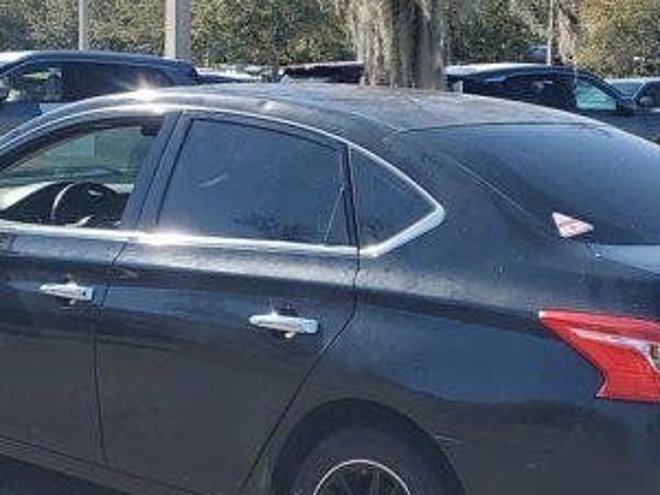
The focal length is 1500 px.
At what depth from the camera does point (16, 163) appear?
5742mm

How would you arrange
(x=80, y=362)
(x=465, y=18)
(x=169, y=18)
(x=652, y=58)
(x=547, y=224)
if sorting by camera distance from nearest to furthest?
(x=547, y=224), (x=80, y=362), (x=465, y=18), (x=169, y=18), (x=652, y=58)

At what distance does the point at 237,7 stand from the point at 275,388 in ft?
107

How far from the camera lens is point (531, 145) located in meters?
4.80

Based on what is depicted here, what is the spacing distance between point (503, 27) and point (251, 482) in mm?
32975

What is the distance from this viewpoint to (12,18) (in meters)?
65.3

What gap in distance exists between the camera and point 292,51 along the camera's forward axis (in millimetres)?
37766

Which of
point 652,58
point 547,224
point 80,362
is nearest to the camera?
point 547,224

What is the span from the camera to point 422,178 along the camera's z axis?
444 centimetres

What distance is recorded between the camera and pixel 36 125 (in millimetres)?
5659

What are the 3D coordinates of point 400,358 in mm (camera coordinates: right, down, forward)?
(195, 308, 4162)

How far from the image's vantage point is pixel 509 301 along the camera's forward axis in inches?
159

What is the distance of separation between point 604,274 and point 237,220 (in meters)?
1.34

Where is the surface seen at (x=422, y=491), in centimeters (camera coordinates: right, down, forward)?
(25, 68, 412)

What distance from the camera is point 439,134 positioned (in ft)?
15.3

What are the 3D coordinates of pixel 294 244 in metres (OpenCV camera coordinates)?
(-0.11, -0.01, 4.61)

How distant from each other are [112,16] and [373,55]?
41364 mm

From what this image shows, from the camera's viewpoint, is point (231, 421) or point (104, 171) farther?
point (104, 171)

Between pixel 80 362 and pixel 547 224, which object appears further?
pixel 80 362

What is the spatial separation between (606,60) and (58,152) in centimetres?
5292

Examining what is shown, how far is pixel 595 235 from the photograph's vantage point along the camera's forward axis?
13.9 ft

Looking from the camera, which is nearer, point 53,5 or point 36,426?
point 36,426

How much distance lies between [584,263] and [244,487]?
1.32m
